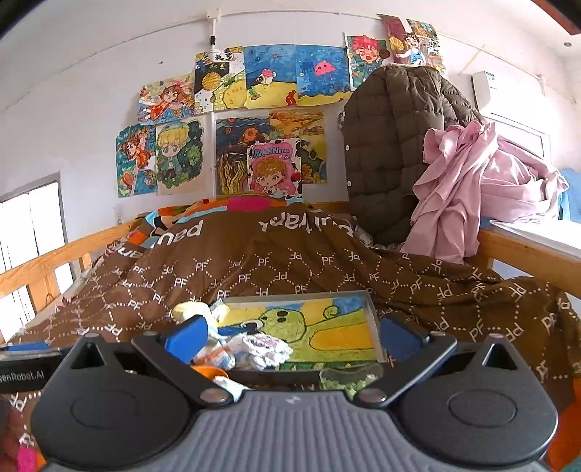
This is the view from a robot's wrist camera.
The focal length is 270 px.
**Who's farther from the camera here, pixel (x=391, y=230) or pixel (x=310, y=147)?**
Pixel (x=310, y=147).

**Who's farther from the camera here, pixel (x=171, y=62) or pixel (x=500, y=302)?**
Pixel (x=171, y=62).

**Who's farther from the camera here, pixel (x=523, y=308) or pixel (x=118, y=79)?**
Pixel (x=118, y=79).

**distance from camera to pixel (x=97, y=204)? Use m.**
1.187 metres.

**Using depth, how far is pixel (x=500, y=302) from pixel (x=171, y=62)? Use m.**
1.598 metres.

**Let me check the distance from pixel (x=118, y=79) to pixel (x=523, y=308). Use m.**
1.830 metres.

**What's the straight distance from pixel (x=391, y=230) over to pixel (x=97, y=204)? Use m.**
1.463 metres.

